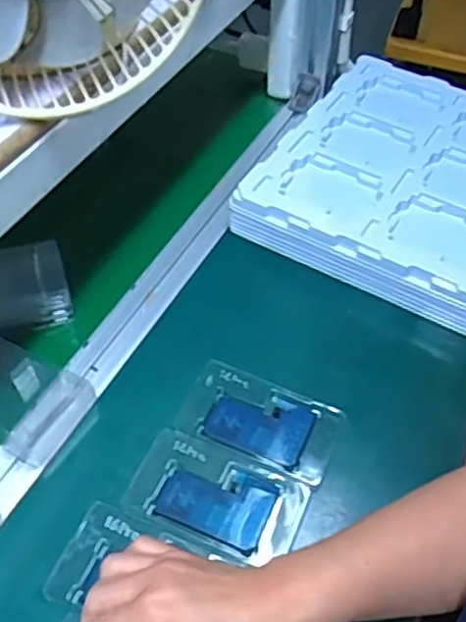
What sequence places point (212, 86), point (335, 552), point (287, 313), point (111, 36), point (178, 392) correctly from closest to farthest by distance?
point (335, 552) → point (111, 36) → point (178, 392) → point (287, 313) → point (212, 86)

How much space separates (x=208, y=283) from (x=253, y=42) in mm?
365

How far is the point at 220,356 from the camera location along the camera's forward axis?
23.04 inches

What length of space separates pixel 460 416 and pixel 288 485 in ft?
0.541

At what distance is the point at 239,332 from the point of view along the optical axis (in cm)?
61.6

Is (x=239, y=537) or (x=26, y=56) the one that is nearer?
(x=26, y=56)

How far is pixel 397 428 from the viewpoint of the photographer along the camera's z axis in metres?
0.551

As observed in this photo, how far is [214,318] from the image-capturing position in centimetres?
63.0

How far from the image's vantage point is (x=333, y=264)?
0.649 metres

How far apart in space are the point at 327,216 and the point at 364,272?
0.066m

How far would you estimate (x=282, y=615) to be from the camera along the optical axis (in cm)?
38.5

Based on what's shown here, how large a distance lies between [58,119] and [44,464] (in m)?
0.261

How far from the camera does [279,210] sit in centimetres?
65.1

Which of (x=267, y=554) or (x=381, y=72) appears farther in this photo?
(x=381, y=72)

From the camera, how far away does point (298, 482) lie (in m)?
0.514

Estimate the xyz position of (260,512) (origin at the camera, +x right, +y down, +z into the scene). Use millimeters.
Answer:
(21, 152, 498)

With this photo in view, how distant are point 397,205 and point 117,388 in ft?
1.077

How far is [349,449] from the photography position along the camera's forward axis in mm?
535

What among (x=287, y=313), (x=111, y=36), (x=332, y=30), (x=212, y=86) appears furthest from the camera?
(x=212, y=86)

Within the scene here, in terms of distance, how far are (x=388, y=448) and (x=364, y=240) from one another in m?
0.200

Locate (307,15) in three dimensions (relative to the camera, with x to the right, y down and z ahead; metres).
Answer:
(0.087, -0.343, 0.774)

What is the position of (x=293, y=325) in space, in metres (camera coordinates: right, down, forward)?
(0.058, 0.014, 0.628)

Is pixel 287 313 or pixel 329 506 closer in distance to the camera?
pixel 329 506
